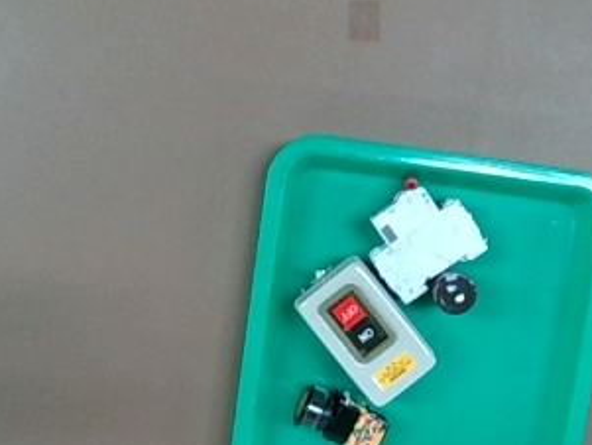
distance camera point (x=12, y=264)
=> 58.7 centimeters.
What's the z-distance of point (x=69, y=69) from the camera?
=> Maybe 58.0 centimeters.
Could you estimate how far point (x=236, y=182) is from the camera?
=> Estimated at 58.6 centimeters.
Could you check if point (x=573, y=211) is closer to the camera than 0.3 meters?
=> No.
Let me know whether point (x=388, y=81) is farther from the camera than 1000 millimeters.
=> No.
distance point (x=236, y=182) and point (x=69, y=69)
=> Somewhere around 15.2 centimeters.
